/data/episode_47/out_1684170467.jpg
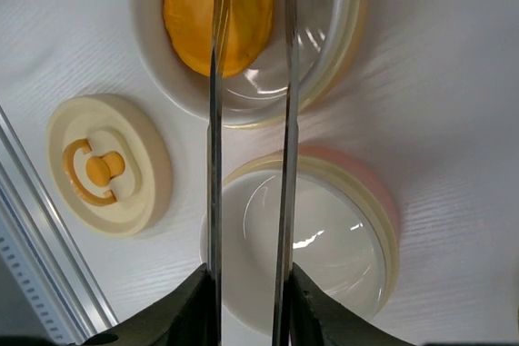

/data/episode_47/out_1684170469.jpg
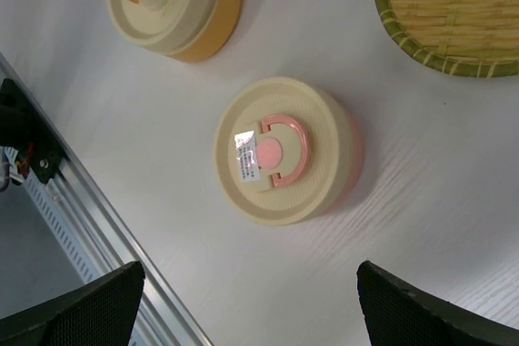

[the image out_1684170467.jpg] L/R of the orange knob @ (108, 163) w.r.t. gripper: Left
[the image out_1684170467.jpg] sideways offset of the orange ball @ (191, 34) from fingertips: 3.1 centimetres to the left
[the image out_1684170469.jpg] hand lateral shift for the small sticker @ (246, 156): 0.4 centimetres to the left
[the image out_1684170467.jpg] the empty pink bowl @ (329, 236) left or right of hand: Right
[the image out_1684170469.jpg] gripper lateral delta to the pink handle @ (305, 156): 4.0 centimetres to the right
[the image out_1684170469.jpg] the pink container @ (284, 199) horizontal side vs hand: Right
